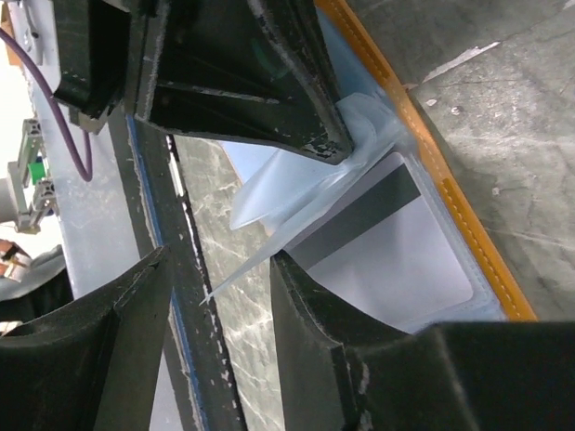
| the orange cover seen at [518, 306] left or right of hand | right |
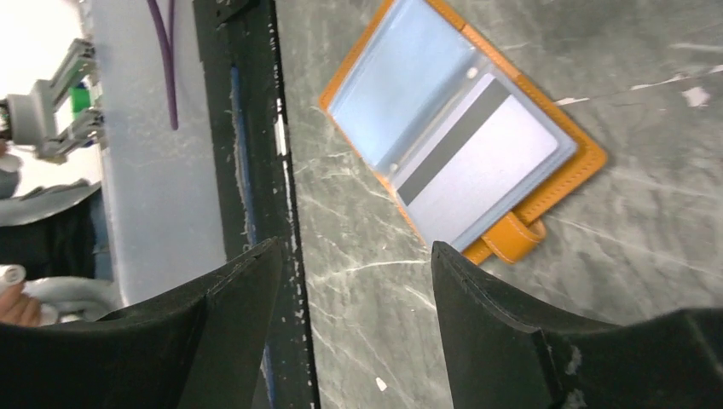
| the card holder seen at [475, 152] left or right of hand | right |
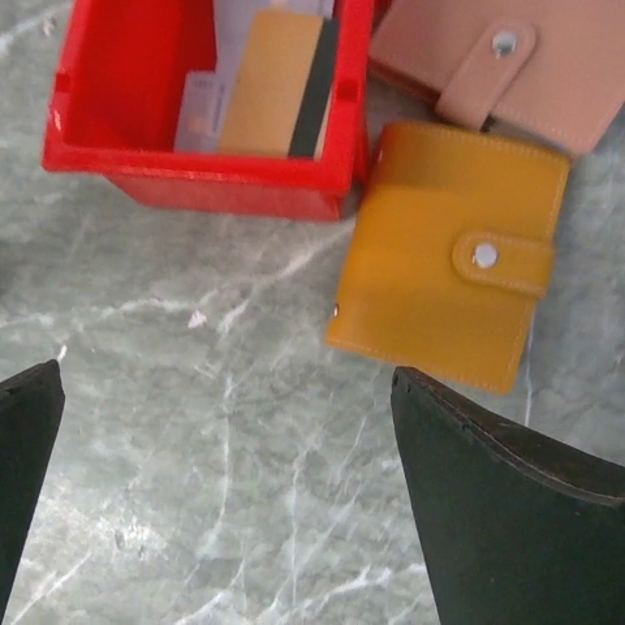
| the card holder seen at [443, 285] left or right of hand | right |
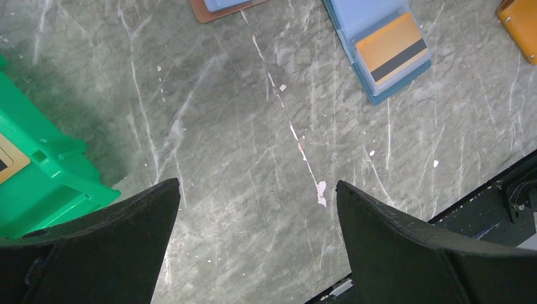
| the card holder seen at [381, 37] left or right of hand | right |
